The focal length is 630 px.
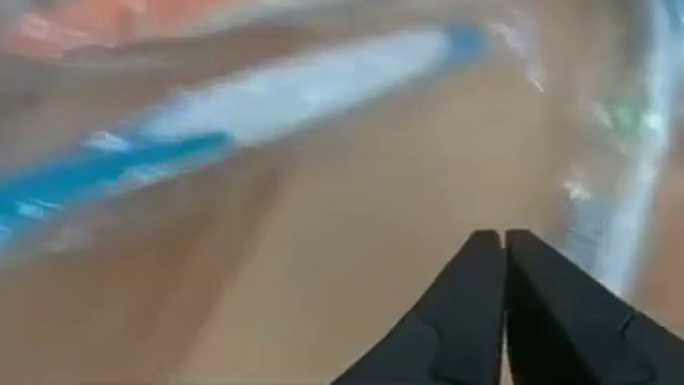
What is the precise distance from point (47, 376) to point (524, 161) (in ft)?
0.337

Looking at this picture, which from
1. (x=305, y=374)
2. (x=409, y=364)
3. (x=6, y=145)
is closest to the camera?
(x=409, y=364)

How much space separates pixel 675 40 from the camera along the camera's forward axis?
0.154 meters

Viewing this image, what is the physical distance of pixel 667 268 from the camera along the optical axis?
0.534 feet

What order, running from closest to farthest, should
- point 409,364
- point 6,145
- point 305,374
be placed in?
point 409,364, point 6,145, point 305,374

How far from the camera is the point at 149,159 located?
0.397ft

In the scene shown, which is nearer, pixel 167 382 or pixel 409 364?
pixel 409 364

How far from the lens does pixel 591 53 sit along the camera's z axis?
14.7 cm

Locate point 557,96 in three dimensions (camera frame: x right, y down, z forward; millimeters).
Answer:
(52, -23, 146)

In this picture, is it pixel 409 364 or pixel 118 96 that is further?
pixel 118 96

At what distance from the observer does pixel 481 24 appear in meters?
0.138

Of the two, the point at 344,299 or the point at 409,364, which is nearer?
the point at 409,364

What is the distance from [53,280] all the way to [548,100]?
10.7cm

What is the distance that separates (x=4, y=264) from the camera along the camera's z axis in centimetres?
11.7

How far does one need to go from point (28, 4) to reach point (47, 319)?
0.053 metres

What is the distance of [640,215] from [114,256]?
0.123 metres

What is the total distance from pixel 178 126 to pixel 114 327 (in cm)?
3.7

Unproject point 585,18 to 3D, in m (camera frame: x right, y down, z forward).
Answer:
(0.060, -0.043, 0.146)

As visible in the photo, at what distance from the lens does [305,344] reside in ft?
0.439

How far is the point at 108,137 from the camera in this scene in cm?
11.9

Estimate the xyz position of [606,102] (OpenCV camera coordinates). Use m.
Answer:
(0.067, -0.022, 0.150)

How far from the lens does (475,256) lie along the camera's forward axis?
3.58 inches

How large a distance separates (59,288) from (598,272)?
11.8cm
